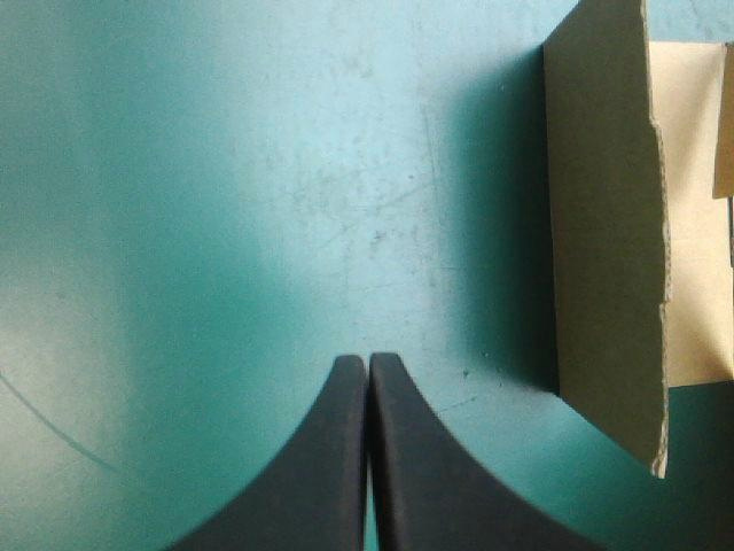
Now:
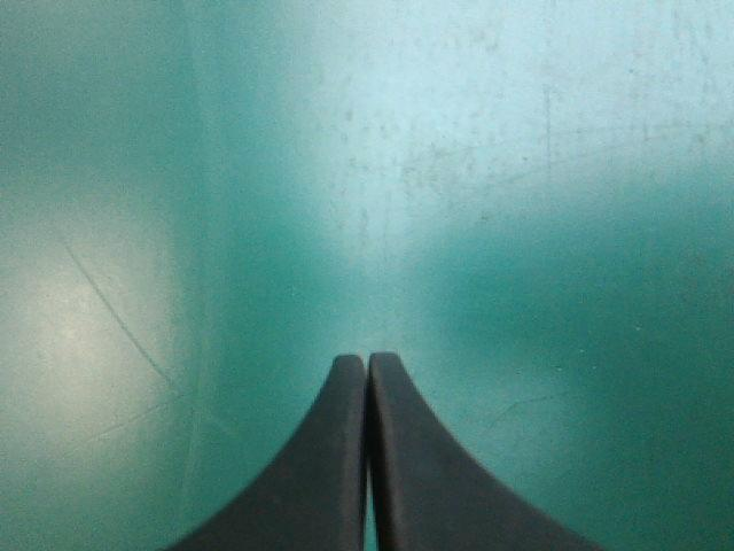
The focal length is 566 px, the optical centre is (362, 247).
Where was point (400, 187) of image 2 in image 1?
[293, 216]
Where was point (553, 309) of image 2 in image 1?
[455, 318]
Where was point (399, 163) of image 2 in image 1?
[289, 193]
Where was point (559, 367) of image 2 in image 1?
[467, 374]
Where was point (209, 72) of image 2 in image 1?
[84, 121]
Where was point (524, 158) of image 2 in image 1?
[410, 177]
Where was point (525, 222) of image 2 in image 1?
[419, 237]
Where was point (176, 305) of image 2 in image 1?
[72, 360]
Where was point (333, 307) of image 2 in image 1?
[237, 341]
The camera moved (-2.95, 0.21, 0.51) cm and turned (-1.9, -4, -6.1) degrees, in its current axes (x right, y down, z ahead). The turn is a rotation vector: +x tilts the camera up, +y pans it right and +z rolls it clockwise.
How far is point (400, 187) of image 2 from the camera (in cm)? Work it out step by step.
Same point in image 1: (293, 216)
Lens distortion: small
Without the rotation = (293, 216) rotated by (1.9, 4, 6.1) degrees = (337, 192)
Disparity in x = 337 - 400 = -63 px
Pixels from centre = 337 - 362 = -25 px
Depth = (focal length × move right - pixels from centre × move ahead) / disparity = (566 × (-2.95) - (-25) × 0.51) / (-63) = (-1669.7 - (-12.75)) / (-63) = -1656.95 / (-63) = 26.3 cm
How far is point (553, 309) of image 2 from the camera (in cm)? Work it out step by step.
Same point in image 1: (455, 318)
Lens distortion: small
Without the rotation = (455, 318) rotated by (1.9, 4, 6.1) degrees = (488, 312)
Disparity in x = 488 - 553 = -65 px
Pixels from centre = 488 - 362 = 126 px
Depth = (focal length × move right - pixels from centre × move ahead) / disparity = (566 × (-2.95) - 126 × 0.51) / (-65) = (-1669.7 - 64.26) / (-65) = -1733.96 / (-65) = 26.7 cm
